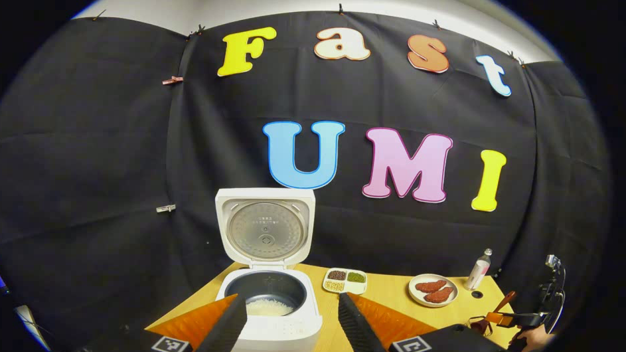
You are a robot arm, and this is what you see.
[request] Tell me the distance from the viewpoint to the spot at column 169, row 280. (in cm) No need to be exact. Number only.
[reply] 81
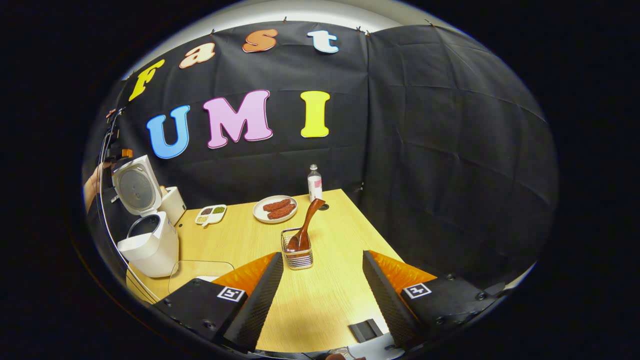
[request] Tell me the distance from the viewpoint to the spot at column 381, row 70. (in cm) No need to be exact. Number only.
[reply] 72
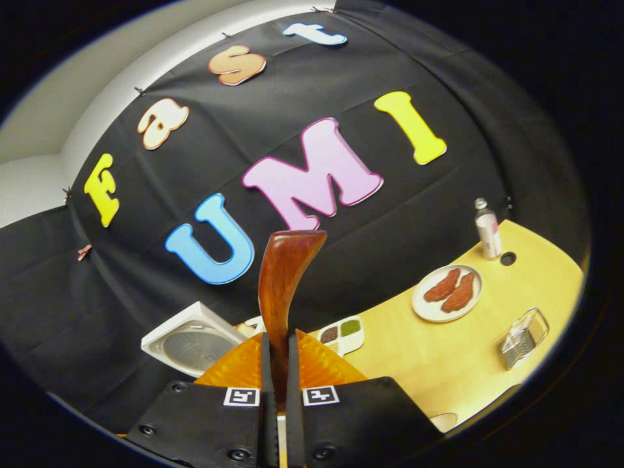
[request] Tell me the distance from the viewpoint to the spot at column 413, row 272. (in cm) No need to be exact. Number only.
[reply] 71
